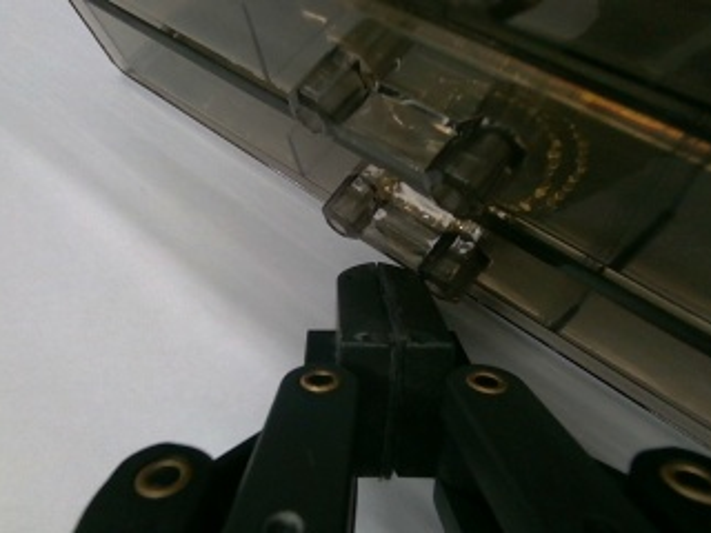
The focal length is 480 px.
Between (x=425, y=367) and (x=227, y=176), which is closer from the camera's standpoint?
(x=425, y=367)

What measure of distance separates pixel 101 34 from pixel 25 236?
0.06 meters

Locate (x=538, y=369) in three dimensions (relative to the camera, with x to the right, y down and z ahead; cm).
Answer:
(3.9, 2.2, 10.6)

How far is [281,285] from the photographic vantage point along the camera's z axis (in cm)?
12.1

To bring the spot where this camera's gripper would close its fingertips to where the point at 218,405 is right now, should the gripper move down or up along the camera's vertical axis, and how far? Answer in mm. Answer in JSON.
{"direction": "down", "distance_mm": 26}

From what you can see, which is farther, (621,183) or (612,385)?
(612,385)

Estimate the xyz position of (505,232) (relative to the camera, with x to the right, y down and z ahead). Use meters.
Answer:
(0.026, -0.006, 0.087)

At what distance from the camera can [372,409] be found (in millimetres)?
71

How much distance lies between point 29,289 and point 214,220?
56mm

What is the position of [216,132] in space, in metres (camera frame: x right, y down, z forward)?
(-0.041, -0.040, 0.141)

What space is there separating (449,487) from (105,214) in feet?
0.39

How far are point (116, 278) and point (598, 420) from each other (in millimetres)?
121

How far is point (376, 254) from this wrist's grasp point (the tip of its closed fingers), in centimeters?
1.3

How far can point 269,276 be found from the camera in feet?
0.40

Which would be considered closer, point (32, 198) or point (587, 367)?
point (587, 367)

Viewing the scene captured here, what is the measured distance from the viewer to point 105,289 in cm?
12.6

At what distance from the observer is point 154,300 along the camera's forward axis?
0.12m

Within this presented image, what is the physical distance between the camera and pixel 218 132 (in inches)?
5.53

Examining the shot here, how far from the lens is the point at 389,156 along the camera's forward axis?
73 millimetres

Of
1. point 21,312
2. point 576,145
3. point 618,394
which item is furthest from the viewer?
point 21,312

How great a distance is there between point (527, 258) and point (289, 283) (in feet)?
0.19

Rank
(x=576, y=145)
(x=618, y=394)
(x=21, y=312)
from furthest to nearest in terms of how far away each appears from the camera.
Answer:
(x=21, y=312)
(x=618, y=394)
(x=576, y=145)

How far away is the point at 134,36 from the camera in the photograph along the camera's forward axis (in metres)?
0.13

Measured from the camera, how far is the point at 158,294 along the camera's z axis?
12.4 cm

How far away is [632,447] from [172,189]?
128 mm

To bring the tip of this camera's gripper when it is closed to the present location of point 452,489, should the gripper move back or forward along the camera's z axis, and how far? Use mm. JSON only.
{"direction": "back", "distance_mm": 44}

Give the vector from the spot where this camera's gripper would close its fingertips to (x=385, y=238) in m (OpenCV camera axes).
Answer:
(0.004, -0.012, -0.021)
